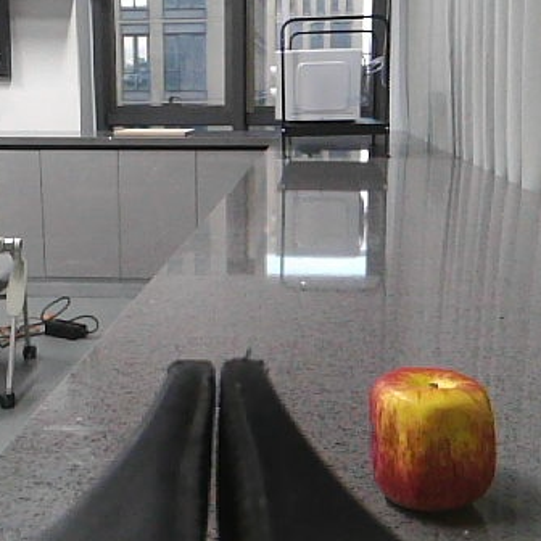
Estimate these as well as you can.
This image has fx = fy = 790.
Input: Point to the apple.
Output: <433, 440>
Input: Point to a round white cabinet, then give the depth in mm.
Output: round white cabinet not found
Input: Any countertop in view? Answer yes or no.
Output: yes
